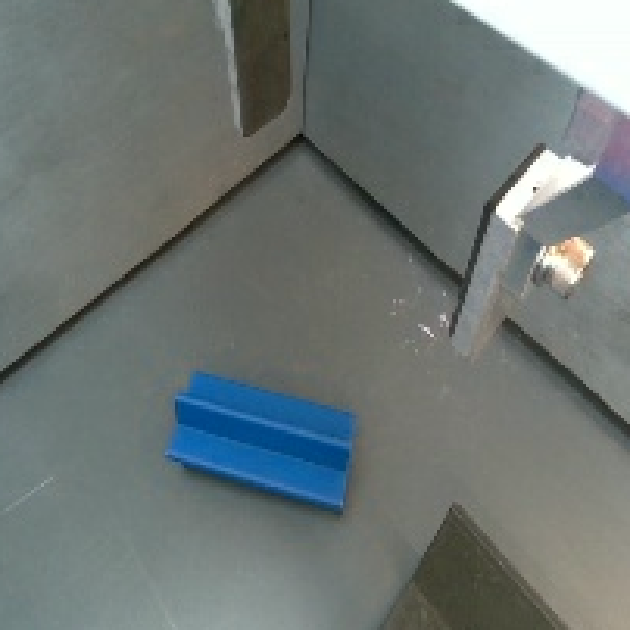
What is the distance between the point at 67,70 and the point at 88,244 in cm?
9.0

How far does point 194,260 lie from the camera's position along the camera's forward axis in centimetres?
37.4

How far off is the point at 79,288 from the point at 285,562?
0.662ft

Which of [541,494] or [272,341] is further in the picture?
[272,341]

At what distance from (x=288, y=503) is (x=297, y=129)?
248 millimetres

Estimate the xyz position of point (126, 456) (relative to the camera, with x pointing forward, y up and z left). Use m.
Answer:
(0.302, -0.065, 0.116)

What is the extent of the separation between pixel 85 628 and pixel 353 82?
34.0 cm

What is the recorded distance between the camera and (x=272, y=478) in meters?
0.265

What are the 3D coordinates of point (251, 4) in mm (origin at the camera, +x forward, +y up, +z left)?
(151, 73, 20)

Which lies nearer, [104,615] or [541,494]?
[104,615]

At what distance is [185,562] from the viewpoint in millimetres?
274

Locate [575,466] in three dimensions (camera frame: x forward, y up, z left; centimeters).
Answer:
(29.5, -6.9, -15.9)

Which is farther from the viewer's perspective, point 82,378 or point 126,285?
point 126,285

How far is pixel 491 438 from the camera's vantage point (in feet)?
0.998

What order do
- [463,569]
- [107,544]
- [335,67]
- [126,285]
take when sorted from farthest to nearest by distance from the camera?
[335,67] > [126,285] > [107,544] > [463,569]

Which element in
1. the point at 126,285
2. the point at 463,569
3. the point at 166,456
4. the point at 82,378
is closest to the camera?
the point at 463,569

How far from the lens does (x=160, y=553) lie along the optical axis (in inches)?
10.87

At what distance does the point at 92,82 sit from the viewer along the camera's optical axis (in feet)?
1.113

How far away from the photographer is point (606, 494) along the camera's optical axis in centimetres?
28.7

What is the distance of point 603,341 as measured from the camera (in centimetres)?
30.4

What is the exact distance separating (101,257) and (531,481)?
30.7 cm

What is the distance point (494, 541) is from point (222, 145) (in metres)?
0.289

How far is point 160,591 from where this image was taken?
0.267m
